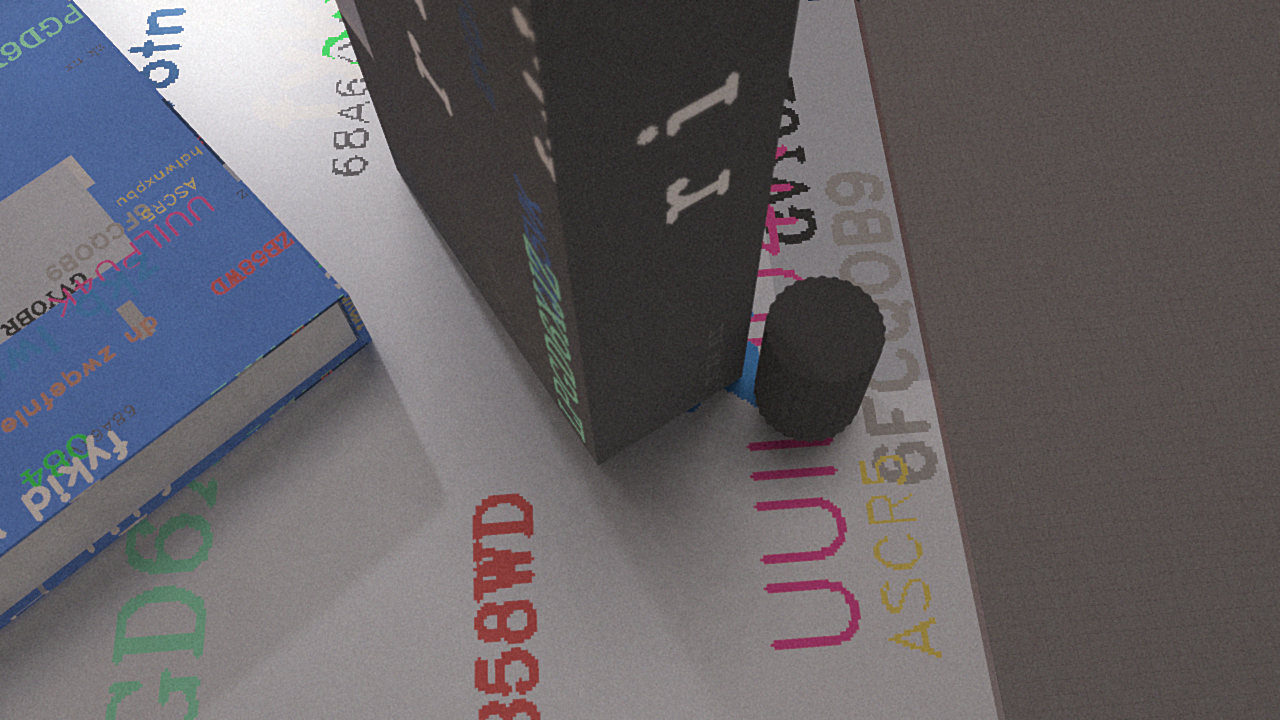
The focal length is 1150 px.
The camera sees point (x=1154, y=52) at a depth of 125.4 centimeters.
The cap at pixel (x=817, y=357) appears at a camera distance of 21.6 centimeters.
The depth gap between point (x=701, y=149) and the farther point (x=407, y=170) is 9.7 centimeters.
